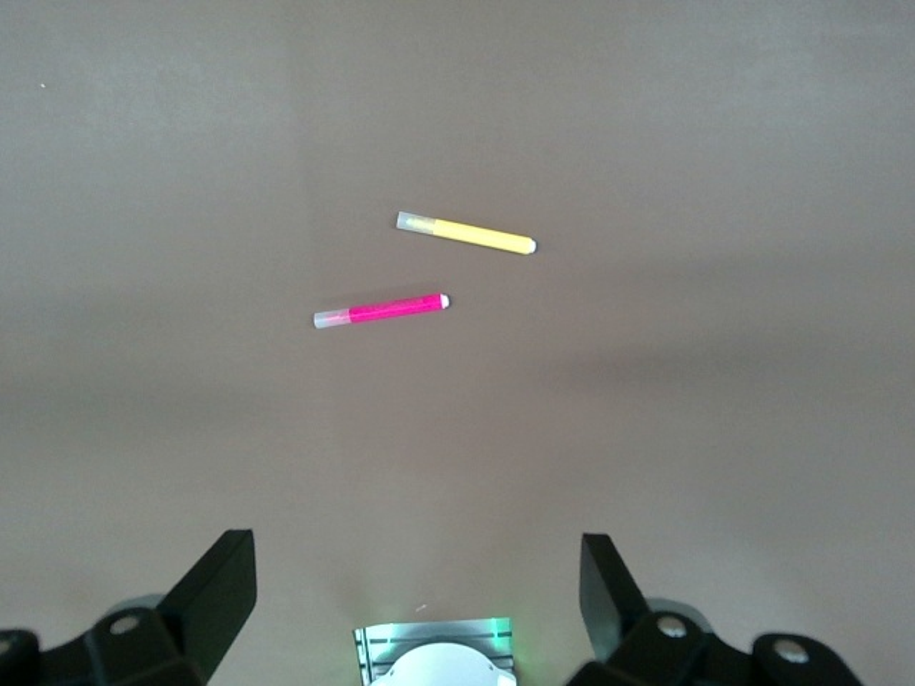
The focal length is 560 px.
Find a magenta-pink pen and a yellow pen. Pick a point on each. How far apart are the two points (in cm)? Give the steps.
Magenta-pink pen: at (426, 303), depth ≈ 54.8 cm
Yellow pen: at (411, 222), depth ≈ 52.1 cm
Gap in the image plane ≈ 7.6 cm
Depth gap = 54.8 - 52.1 = 2.7 cm
Total distance = √(gap in the image plane² + depth gap²) = √(7.6² + 2.7²) = 8.1 cm
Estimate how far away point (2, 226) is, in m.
0.518
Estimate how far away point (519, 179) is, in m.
0.514
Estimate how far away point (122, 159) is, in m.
0.501
